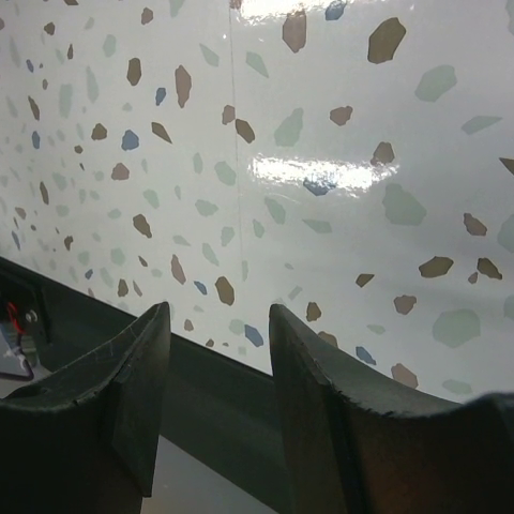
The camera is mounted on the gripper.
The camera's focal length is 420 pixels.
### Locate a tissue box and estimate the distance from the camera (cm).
Not in the image

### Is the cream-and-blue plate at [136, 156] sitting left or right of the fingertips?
Can't see any cream-and-blue plate

